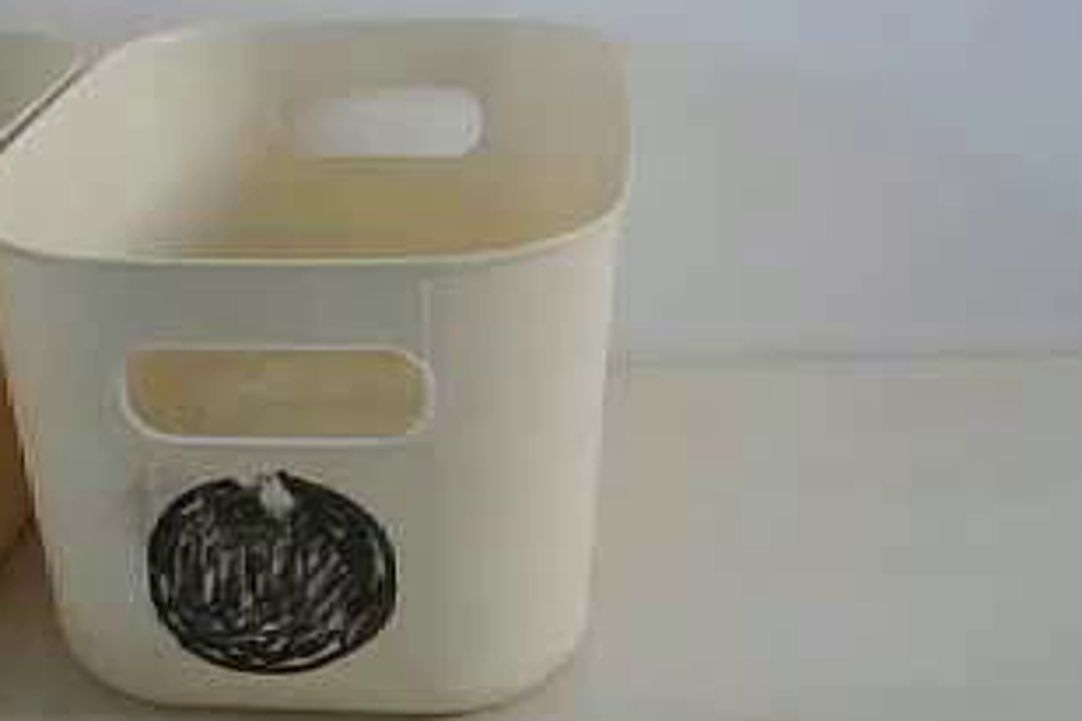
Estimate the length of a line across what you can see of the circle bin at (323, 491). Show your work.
Real size ≈ 15.6 cm
Edge pixels: (8, 367), (604, 367)
Size in the image = 604 - 8 = 596 px
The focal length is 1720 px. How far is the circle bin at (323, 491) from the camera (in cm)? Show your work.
Depth = focal length * real size / size in the image = 1720 * 15.6 / 596 = 45.0 cm
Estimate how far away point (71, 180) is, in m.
0.537
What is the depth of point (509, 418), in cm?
43.7
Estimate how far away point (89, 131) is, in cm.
55.6
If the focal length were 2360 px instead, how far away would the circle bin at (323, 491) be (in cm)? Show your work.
Depth = focal length * real size / size in the image = 2360 * 15.6 / 596 = 61.8 cm
